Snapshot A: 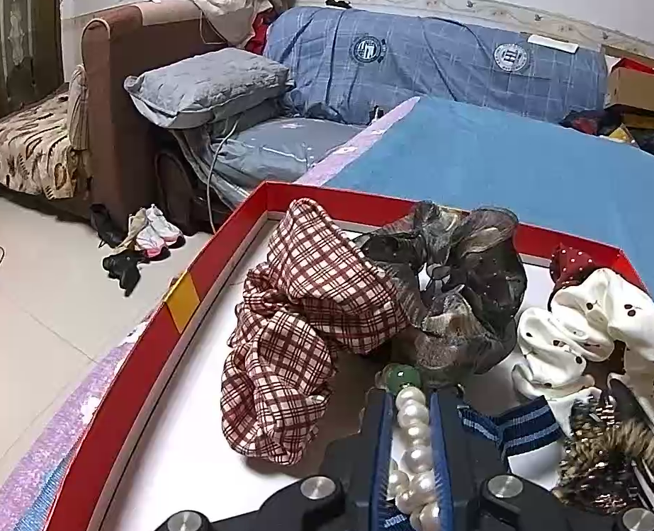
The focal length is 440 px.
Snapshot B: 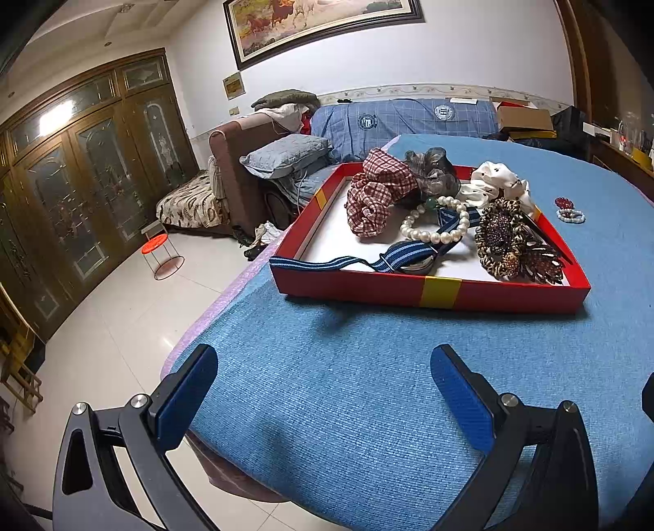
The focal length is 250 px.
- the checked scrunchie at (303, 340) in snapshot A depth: 16 cm
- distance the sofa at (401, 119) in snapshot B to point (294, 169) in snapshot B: 84 cm
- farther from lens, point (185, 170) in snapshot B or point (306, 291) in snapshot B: point (185, 170) in snapshot B
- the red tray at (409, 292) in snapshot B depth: 17 cm
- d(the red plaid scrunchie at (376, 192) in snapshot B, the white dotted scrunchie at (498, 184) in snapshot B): 14 cm
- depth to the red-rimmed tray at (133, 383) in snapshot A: 16 cm
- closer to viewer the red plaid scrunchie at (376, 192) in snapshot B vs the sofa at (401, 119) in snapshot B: the red plaid scrunchie
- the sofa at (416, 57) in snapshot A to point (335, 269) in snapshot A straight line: 166 cm
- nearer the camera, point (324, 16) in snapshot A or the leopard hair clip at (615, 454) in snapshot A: the leopard hair clip at (615, 454) in snapshot A
